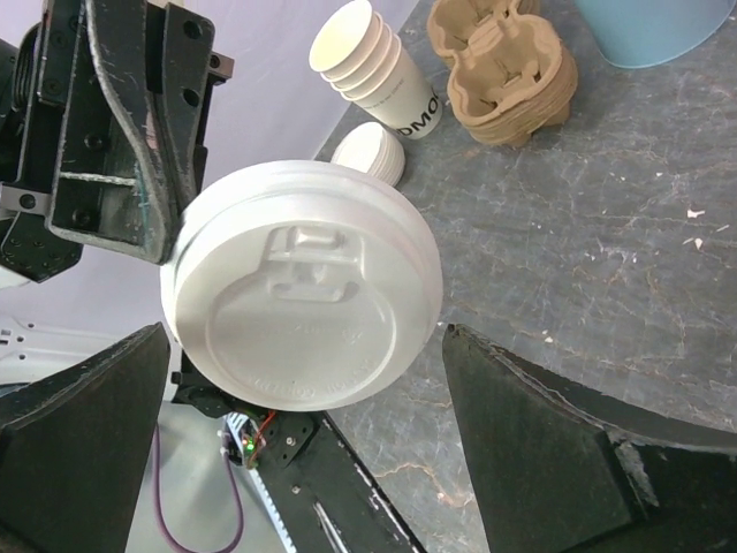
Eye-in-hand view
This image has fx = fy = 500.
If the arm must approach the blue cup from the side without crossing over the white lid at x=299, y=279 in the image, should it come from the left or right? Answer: Right
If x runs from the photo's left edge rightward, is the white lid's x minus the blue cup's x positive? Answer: No
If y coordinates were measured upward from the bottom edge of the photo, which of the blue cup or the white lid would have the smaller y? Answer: The white lid
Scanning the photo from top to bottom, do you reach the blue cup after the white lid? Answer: No
